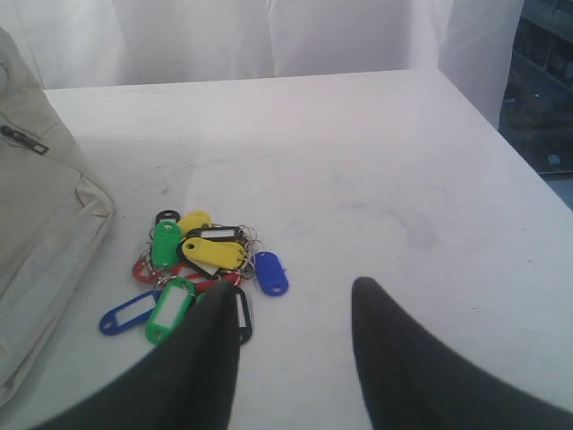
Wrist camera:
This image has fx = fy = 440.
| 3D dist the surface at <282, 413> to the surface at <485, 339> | 142 mm |
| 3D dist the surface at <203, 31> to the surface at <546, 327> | 648 mm |
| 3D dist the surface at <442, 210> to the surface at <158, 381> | 372 mm |
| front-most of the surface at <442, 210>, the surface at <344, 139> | The surface at <442, 210> |
